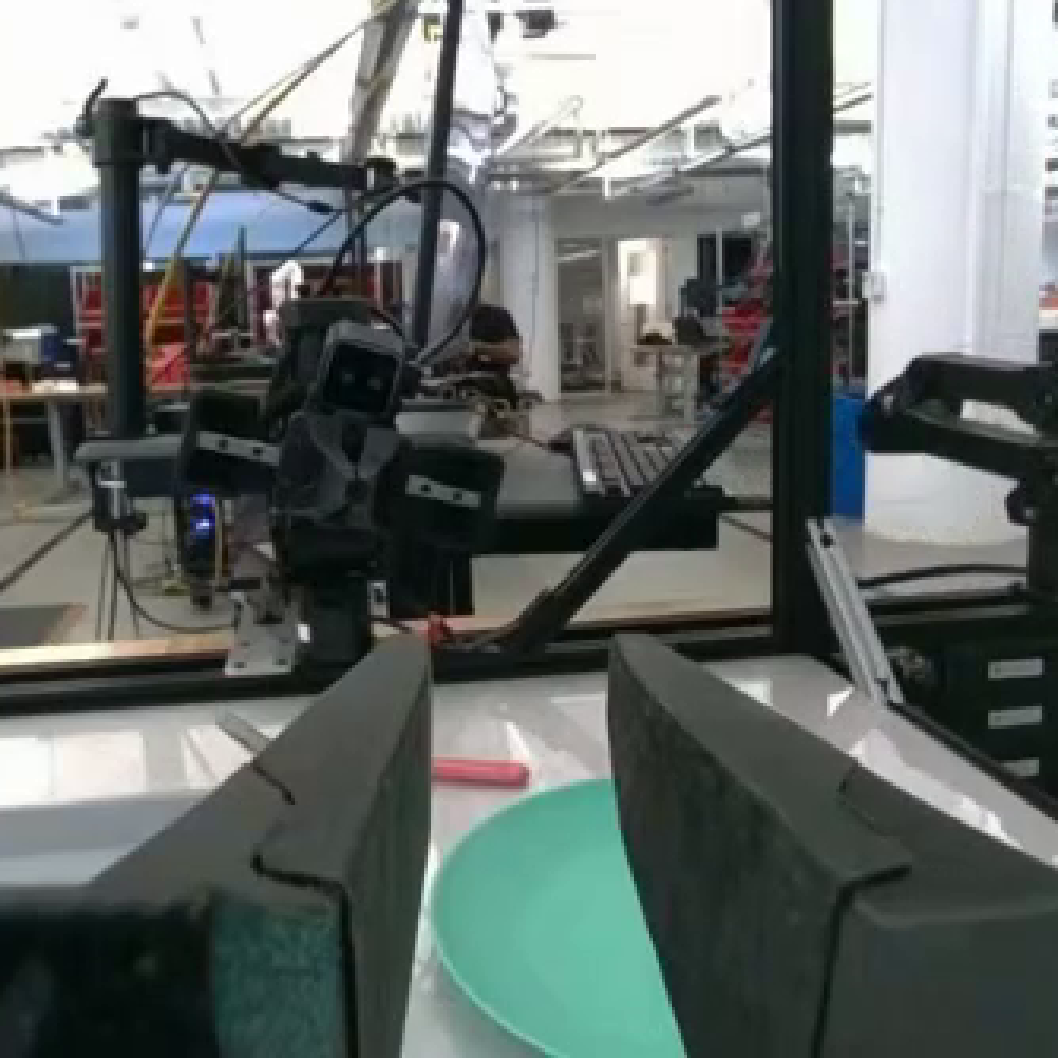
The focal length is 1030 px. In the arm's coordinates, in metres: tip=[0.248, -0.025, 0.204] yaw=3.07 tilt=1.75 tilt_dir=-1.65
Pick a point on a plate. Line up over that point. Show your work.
Plate: at (540, 932)
Going straight down, the gripper lands: below the picture
Error right in the picture ≈ 0.025 m
Error up in the picture ≈ 0.245 m
Picture right, in the arm's axes = (cos(yaw), sin(yaw)) = (cos(3.07), sin(3.07)) = (-0.997, 0.072)
Picture up, in the arm's axes = (-sin(yaw), cos(yaw)) = (-0.072, -0.997)
Move = error right * picture right + error up * picture up = 0.025 * (-0.997, 0.072) + 0.245 * (-0.072, -0.997) = (-0.043, -0.242) m
Goal = tip + move = (0.248, -0.025) + (-0.043, -0.242) = (0.205, -0.267) m
Distance to move = sqrt((-0.043)^2 + (-0.242)^2) = 0.246 m
Lined up before moving (within 0.02 m)? 0.246 >= 0.02, so no
